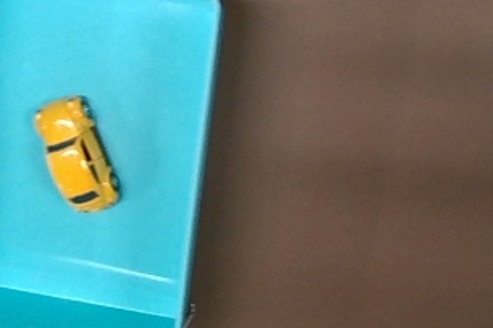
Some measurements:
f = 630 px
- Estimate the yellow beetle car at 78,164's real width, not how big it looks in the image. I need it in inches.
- 2 in
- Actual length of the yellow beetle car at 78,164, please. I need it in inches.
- 4 in
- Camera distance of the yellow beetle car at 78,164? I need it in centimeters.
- 54 cm
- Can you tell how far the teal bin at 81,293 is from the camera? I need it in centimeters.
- 61 cm
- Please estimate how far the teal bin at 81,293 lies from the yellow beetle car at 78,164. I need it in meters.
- 0.15 m
